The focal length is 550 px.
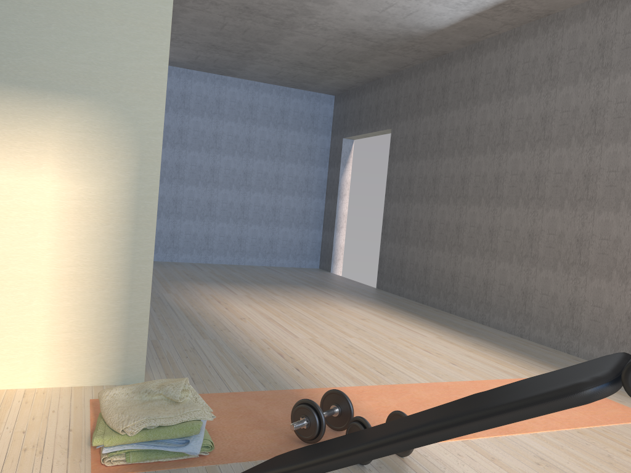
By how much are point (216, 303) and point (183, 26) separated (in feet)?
9.97

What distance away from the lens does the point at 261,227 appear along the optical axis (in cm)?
838

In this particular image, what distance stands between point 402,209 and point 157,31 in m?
4.43

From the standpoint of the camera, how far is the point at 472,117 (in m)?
5.50

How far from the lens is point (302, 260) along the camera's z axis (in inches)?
342

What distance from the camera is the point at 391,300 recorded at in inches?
241

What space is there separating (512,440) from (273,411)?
1.07 meters

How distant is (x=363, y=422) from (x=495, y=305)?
332 cm

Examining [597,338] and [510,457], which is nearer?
[510,457]

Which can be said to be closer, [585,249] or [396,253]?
[585,249]

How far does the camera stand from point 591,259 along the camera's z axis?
4115 millimetres

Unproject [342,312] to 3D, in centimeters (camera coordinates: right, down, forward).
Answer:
(26, 72, 514)

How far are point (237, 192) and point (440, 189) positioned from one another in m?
3.40

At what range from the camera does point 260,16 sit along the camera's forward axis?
5321mm

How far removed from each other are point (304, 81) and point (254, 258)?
2729 millimetres

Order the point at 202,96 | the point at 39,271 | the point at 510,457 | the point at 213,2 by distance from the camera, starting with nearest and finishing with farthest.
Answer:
the point at 510,457 → the point at 39,271 → the point at 213,2 → the point at 202,96

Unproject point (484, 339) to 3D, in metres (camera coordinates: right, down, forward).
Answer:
(1.39, 0.85, 4.50)

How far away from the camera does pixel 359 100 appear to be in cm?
786

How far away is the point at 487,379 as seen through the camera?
3.34 metres

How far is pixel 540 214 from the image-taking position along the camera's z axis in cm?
460

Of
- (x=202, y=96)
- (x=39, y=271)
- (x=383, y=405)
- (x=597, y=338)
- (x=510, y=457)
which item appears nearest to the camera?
(x=510, y=457)

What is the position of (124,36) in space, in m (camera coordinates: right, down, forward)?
(-0.89, -0.94, 2.56)

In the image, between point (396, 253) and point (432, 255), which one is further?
point (396, 253)
